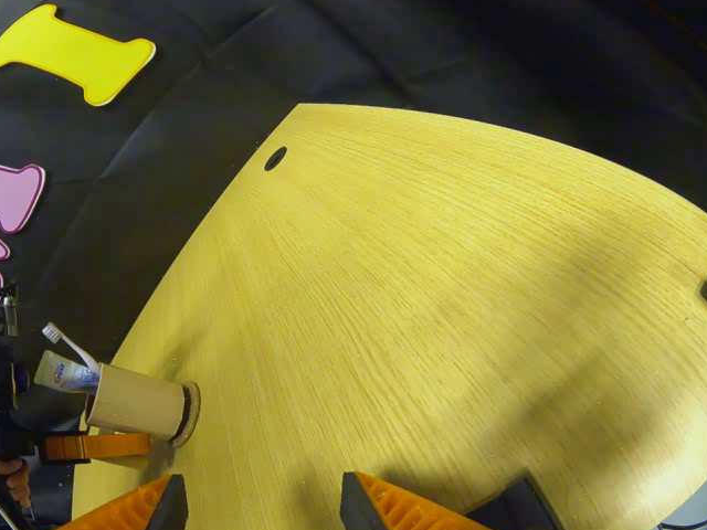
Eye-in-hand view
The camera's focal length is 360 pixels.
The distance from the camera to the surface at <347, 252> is 0.285 m.
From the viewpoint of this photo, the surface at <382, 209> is 0.284 m away.
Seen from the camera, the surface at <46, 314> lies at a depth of 0.523 m.
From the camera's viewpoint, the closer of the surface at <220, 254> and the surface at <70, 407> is the surface at <220, 254>.
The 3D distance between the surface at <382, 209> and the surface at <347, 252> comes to 0.049 m.
